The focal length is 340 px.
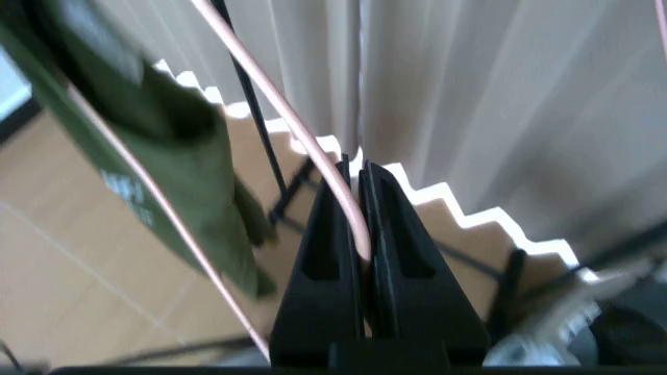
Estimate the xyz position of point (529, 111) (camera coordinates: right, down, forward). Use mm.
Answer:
(420, -163, 709)

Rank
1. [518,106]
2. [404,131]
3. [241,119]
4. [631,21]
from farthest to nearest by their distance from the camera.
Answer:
1. [241,119]
2. [404,131]
3. [518,106]
4. [631,21]

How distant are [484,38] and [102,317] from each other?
1.23 meters

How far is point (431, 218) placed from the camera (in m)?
1.04

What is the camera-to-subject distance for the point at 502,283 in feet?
3.13

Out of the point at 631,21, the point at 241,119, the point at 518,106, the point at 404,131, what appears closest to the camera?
the point at 631,21

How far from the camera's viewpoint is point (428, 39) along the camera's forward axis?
0.66 m

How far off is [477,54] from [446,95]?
12.9cm

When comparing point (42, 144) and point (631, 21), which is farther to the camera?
point (42, 144)

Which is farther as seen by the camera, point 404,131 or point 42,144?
point 42,144

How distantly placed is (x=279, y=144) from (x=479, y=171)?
0.66 meters

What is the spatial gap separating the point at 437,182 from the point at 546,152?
33.0 cm

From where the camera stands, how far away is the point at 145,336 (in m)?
0.97

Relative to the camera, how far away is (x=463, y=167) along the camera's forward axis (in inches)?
38.48

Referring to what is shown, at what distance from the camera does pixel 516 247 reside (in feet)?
3.26

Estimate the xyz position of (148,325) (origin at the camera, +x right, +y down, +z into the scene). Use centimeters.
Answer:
(-53.3, 39.9, 98.3)

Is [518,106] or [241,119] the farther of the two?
[241,119]

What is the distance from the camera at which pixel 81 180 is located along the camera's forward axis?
3.964ft

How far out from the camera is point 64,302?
1029 mm

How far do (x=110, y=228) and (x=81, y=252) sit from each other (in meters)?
0.11

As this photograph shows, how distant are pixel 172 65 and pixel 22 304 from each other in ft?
2.91

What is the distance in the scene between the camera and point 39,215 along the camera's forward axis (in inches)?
45.76

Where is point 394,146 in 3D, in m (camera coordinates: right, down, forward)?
(0.192, -0.129, 1.026)
